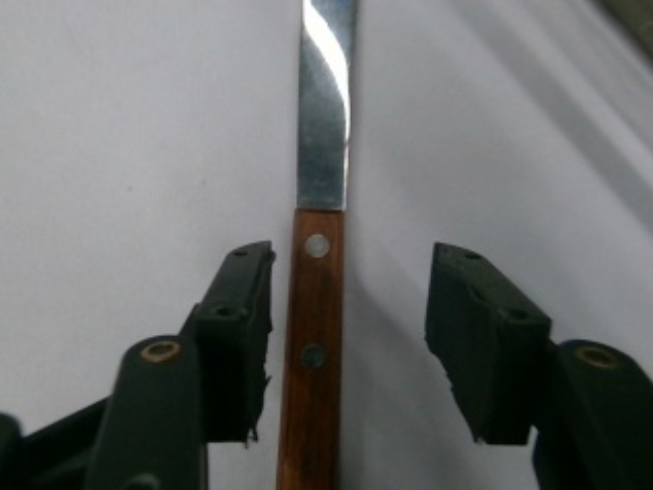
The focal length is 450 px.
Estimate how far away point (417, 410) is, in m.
0.117
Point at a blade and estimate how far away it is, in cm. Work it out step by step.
Location: (324, 163)
Opposite edges: (300, 101), (350, 103)
Span in pixels = sqrt((350 - 300)^2 + (103 - 101)^2) = 50 px
Actual span: about 1.3 cm
Distance from the camera = focal length * actual span / span in pixels = 450 * 1.3 / 50 = 11.7 cm
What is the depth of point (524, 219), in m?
0.122
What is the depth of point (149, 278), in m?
0.120
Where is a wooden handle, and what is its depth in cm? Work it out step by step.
Location: (314, 334)
Opposite edges: (288, 349), (341, 351)
Span in pixels = sqrt((341 - 288)^2 + (351 - 349)^2) = 53 px
Actual span: about 1.2 cm
Distance from the camera = focal length * actual span / span in pixels = 450 * 1.2 / 53 = 10.2 cm
